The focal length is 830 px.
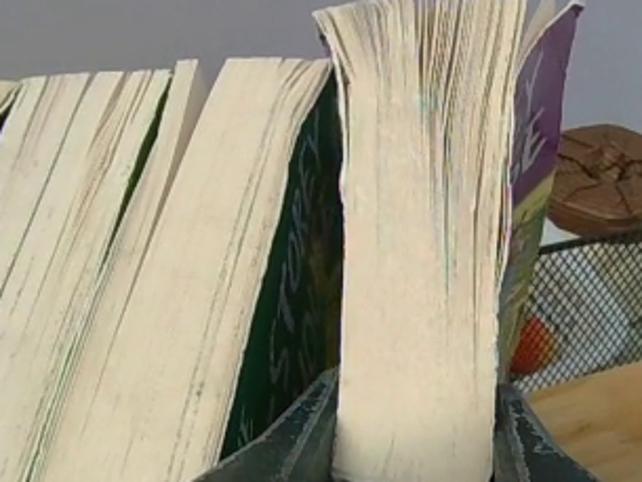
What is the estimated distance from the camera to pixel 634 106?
2.247 ft

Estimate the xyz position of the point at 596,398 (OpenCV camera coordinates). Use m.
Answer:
(0.121, 0.069, 0.346)

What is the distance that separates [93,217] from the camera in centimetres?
16.2

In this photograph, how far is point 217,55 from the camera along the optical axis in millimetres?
539

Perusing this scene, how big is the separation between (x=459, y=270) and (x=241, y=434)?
0.045 metres

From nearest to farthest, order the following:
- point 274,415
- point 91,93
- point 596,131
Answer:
point 274,415 → point 91,93 → point 596,131

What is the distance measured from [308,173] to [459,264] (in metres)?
0.047

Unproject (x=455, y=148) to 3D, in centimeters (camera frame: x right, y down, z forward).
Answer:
(2.5, -1.7, 15.3)

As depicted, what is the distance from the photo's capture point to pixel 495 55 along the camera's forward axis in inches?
6.50

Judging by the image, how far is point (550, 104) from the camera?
17.2cm

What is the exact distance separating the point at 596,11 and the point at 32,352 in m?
0.570

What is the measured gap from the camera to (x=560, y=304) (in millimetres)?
504

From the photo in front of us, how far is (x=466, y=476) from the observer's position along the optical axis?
4.65 inches

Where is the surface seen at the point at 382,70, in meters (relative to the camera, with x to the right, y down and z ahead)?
(0.012, -0.034, 0.166)

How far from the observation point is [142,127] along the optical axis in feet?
0.606

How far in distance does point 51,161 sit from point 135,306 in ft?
0.165

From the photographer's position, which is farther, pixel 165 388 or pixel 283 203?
pixel 283 203

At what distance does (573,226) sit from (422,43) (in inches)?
15.82

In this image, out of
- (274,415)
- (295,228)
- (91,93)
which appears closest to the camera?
(274,415)

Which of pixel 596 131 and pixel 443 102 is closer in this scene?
pixel 443 102

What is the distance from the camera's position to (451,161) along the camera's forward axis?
0.498 feet

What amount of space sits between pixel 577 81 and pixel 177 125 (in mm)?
536

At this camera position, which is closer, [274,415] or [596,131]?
[274,415]
